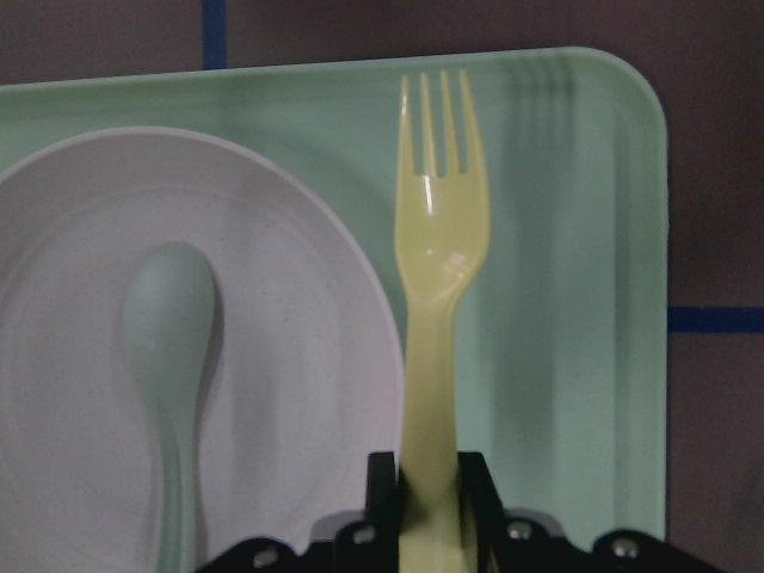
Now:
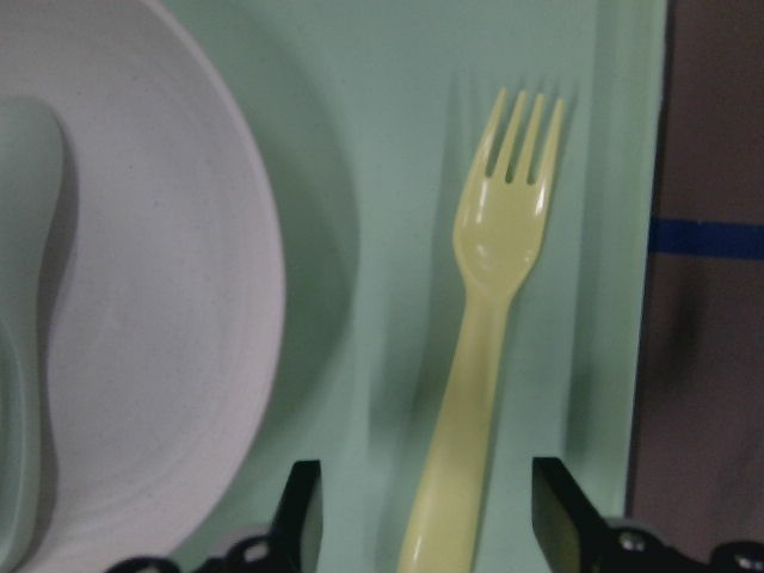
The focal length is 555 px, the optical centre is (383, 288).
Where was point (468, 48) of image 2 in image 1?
[518, 190]
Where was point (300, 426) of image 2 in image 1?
hidden
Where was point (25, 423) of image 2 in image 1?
[183, 500]
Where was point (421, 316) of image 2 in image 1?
[497, 393]
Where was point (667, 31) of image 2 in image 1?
[664, 170]
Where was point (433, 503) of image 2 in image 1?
hidden
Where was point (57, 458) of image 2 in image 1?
[210, 527]
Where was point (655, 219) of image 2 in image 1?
[669, 307]
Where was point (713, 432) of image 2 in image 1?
[730, 467]
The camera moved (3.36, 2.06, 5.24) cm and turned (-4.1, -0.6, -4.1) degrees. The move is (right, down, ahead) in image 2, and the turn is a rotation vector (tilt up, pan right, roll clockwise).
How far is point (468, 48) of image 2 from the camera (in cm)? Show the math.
Same point in image 1: (518, 190)
Lens distortion: small
Without the rotation = (518, 190) rotated by (4.1, 0.6, 4.1) degrees = (534, 159)
Parallax in y = 159 - 48 = 111 px
Pixels from centre = 159 - 288 = -129 px
Depth = (focal length · move down - pixels from centre · move ahead) / parallax = (555 · 2.06 - (-129) · 5.24) / 111 = (1143.3 - (-675.96)) / 111 = 1819.26 / 111 = 16.4 cm
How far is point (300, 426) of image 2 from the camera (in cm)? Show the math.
Same point in image 1: hidden, so can't triangulate
Estimated depth ≈ 17.9 cm
